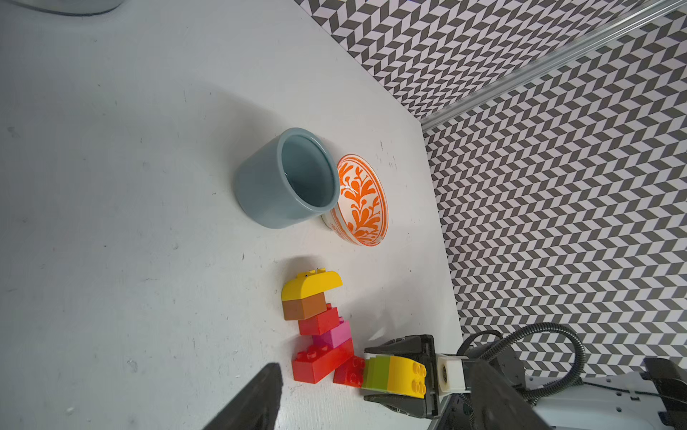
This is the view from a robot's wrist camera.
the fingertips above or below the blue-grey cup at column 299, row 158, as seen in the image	below
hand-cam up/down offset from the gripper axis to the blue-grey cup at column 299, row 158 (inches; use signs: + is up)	1.5
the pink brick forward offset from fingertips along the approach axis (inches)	5.3
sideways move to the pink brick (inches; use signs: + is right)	-1.2
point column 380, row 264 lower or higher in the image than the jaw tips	higher
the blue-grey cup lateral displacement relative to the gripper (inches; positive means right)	-2.7
